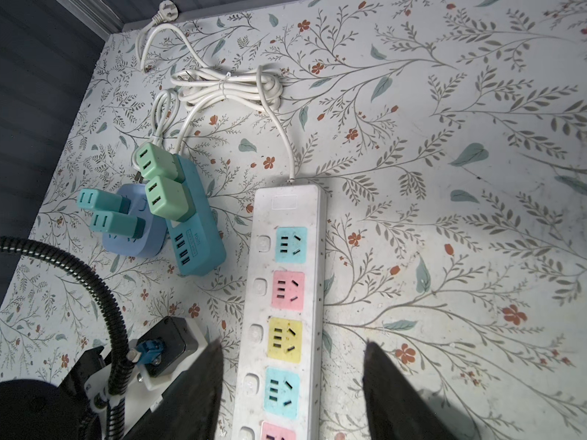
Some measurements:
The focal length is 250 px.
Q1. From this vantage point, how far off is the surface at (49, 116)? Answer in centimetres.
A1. about 52.0 centimetres

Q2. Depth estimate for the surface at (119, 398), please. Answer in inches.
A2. about 7.4 inches

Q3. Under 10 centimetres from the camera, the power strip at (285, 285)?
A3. no

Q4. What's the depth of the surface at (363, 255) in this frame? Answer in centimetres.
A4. about 25.3 centimetres

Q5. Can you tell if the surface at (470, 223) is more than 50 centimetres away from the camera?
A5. no

